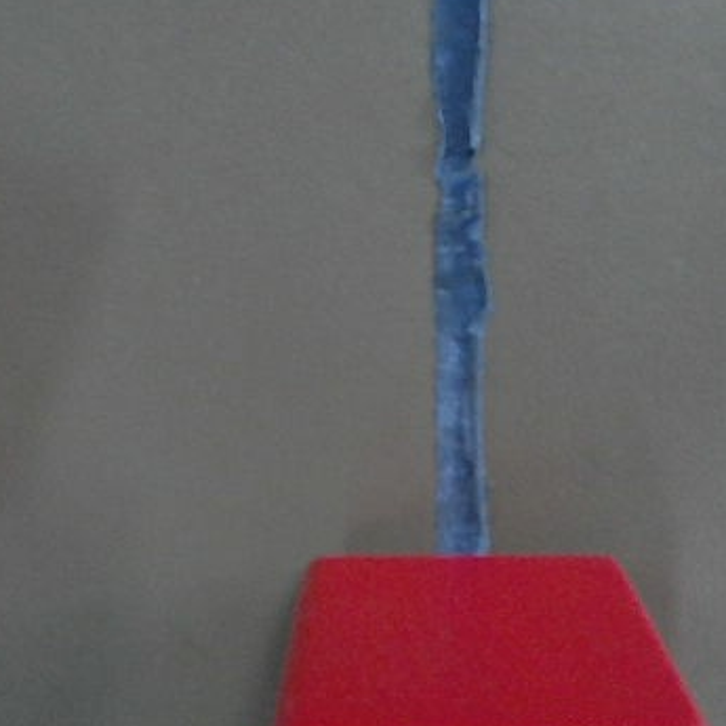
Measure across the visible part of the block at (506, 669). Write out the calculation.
Actual size ≈ 4.7 cm
Opposite edges: (287, 669), (676, 669)
Size in the image = 676 - 287 = 389 px
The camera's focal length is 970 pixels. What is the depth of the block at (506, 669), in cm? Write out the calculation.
Depth = focal length · actual size / size in the image = 970 · 4.7 / 389 = 11.7 cm
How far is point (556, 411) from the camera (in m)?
0.160
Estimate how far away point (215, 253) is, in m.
0.159
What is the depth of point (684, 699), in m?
0.111
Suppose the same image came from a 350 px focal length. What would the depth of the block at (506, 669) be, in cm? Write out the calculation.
Depth = focal length · actual size / size in the image = 350 · 4.7 / 389 = 4.2 cm
